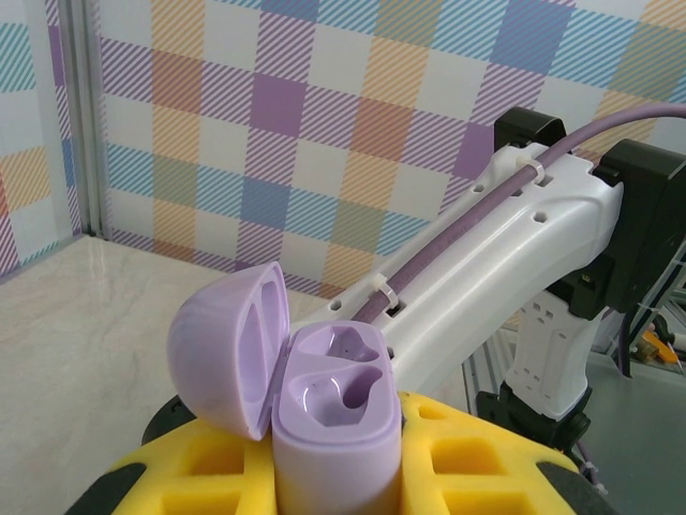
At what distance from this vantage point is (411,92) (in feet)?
2.154

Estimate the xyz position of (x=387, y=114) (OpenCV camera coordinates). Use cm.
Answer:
(8.1, -23.3, 67.7)

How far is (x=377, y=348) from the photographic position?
82mm

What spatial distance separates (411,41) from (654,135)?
0.394 meters

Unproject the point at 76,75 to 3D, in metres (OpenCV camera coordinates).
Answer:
(-0.433, -0.305, 0.693)

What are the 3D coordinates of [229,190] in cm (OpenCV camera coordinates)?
(-19.8, -12.7, 77.9)

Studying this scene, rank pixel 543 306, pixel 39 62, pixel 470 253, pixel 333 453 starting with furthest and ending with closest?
pixel 39 62 > pixel 543 306 > pixel 470 253 > pixel 333 453

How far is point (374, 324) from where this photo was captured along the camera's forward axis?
17.3cm

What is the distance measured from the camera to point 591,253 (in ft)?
0.680

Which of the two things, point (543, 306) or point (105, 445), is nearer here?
point (543, 306)

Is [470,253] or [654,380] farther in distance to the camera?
[654,380]

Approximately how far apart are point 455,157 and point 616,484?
507mm

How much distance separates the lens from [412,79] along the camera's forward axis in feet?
2.128

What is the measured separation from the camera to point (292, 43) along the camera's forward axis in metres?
0.652

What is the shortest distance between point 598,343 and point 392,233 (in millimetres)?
424

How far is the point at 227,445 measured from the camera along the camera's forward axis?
0.069 meters

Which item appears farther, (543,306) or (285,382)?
(543,306)

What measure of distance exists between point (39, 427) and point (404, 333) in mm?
463

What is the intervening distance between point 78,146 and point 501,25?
0.728 metres

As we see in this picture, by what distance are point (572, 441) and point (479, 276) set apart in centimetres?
37.0

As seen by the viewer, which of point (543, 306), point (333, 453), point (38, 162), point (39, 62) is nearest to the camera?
point (333, 453)

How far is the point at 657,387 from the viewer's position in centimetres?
71.7

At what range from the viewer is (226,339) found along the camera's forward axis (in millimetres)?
59
